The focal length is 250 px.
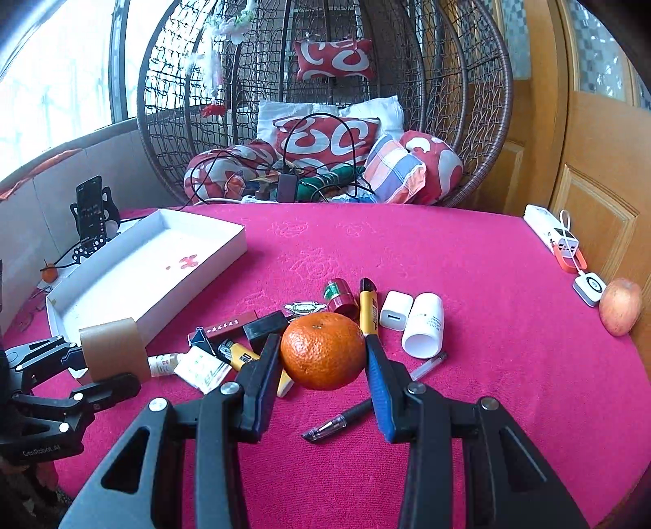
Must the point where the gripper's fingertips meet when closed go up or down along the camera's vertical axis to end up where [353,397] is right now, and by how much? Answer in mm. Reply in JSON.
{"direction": "down", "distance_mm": 65}

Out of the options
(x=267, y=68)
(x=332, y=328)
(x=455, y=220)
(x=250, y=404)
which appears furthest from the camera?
(x=267, y=68)

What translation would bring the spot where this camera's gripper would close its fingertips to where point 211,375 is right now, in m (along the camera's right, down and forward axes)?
(-0.089, 0.043, 0.043)

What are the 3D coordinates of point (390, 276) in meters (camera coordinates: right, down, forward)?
(0.085, 0.002, 0.307)

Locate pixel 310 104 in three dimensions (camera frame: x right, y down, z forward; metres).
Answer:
(-0.051, -0.700, 0.862)

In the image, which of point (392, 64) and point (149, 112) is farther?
point (392, 64)

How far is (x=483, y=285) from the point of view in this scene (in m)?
0.281

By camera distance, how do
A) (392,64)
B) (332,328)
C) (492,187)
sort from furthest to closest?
1. (392,64)
2. (492,187)
3. (332,328)

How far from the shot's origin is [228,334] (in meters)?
0.236

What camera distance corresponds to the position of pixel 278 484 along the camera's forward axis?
5.18 inches

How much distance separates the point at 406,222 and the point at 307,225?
0.172 m

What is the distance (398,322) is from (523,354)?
0.498 ft

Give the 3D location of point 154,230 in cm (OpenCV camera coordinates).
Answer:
(-34.5, -9.0, 42.5)

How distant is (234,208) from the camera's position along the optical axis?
0.492m

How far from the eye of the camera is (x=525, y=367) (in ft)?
0.594

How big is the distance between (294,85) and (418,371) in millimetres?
1124

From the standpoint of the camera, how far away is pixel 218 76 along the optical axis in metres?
0.511

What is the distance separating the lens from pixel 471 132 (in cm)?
51.4

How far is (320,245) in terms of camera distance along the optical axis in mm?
369

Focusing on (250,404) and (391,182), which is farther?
(391,182)

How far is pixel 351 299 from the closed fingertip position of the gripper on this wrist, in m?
0.118

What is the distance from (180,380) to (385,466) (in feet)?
0.646

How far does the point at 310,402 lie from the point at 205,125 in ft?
2.934

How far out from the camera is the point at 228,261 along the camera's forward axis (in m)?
0.332

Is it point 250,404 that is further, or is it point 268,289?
point 268,289

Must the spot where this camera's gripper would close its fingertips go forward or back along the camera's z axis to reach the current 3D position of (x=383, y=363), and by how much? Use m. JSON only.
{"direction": "back", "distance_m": 0.039}

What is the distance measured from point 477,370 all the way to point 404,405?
177 mm
